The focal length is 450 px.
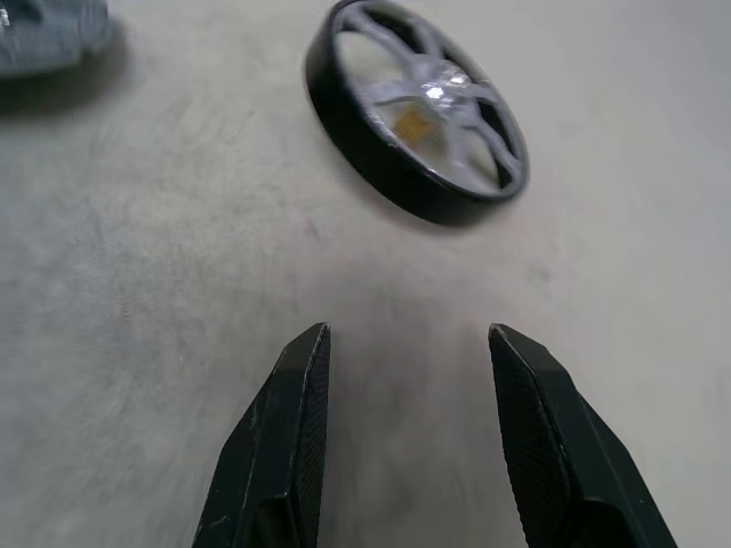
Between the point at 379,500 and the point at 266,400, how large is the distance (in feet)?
0.13

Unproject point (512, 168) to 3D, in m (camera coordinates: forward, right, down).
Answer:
(0.154, 0.052, -0.036)

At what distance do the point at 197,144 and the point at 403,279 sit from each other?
2.64 inches

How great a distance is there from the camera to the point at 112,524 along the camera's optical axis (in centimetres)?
7.7

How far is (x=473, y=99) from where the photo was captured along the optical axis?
0.487 ft

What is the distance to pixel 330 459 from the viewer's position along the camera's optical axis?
0.314 feet

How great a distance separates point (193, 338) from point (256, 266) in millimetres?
23

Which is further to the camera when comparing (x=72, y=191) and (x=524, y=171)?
(x=524, y=171)

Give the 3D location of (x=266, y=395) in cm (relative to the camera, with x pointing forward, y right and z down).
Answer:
(7.3, -1.5, 2.0)

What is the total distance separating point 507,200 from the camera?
0.484 feet

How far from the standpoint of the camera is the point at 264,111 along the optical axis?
0.14 meters

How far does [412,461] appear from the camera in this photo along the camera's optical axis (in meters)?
0.10

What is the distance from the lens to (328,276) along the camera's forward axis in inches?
4.60

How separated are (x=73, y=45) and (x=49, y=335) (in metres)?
0.07

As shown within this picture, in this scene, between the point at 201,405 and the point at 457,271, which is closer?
the point at 201,405

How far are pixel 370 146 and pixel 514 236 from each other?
0.200ft

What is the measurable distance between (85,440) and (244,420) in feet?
0.11

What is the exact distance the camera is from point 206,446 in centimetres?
8.8

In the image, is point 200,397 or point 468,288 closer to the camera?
point 200,397

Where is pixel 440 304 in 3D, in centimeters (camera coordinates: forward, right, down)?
(12.5, 2.2, 0.9)

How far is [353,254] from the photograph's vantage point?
4.86 inches
